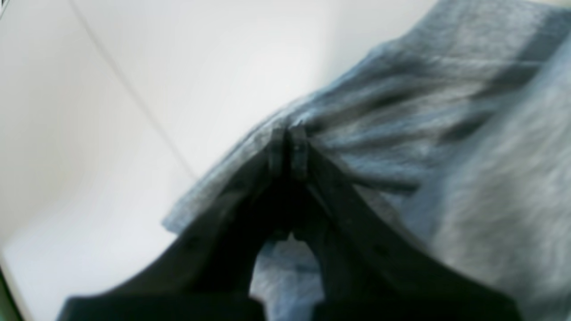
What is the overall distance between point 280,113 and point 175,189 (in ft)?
0.26

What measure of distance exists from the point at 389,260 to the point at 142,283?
0.05 meters

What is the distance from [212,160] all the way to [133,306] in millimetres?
103

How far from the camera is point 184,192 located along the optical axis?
14.5 cm

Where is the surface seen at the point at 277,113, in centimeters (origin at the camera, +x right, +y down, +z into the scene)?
(-0.7, -2.6, 12.6)

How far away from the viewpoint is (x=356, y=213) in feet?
0.23

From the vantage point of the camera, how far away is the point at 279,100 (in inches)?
4.90

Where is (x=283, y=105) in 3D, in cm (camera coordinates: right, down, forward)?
(-0.4, -2.9, 12.5)

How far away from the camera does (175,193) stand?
146 millimetres

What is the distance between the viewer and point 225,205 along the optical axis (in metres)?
0.07

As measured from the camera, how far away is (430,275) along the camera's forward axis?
0.05 meters

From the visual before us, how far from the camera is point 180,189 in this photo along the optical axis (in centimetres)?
14.5

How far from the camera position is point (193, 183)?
0.14 m

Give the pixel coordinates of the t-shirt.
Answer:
(401,115)
